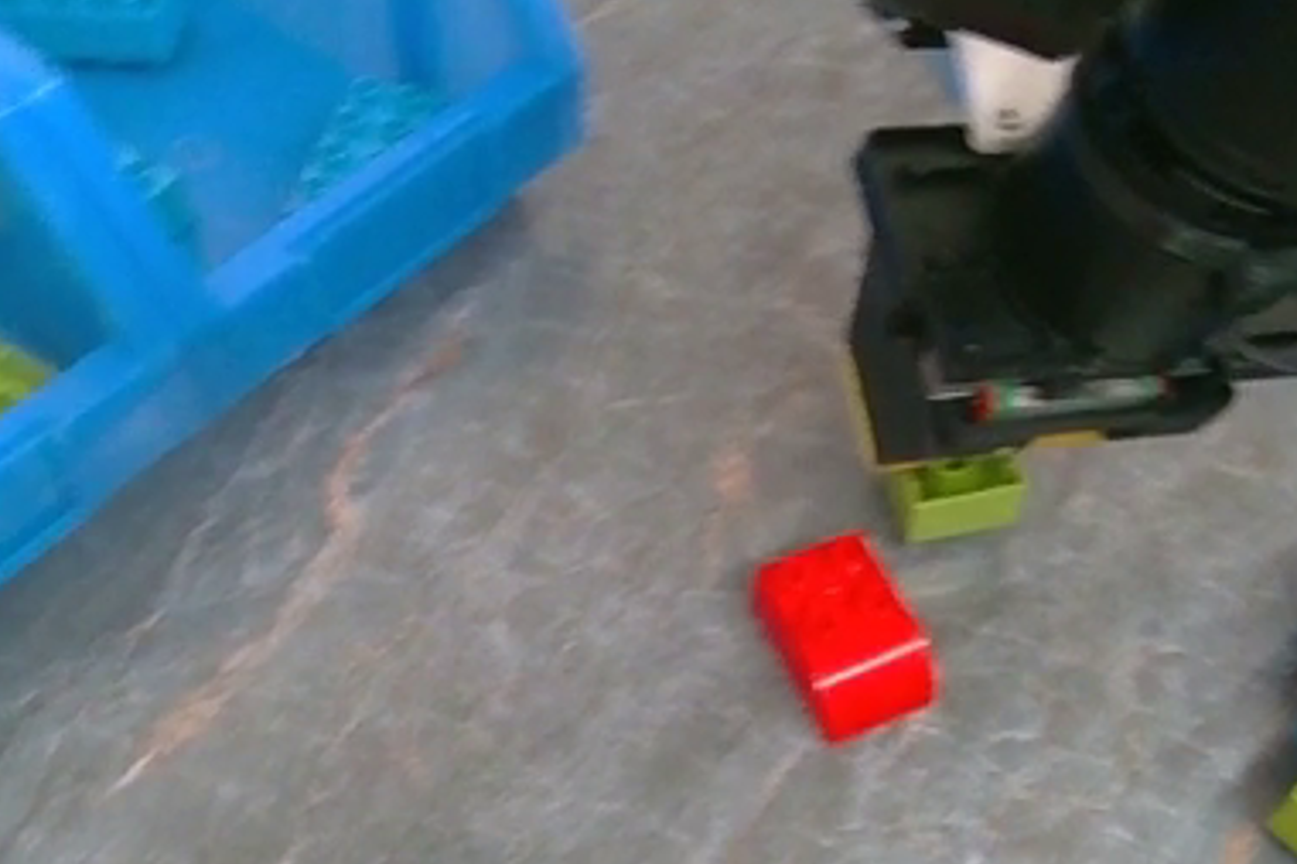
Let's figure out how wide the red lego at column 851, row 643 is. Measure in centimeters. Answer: 3.4 cm
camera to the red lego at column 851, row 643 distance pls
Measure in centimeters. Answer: 34.2 cm
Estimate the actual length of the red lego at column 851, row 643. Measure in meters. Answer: 0.051 m
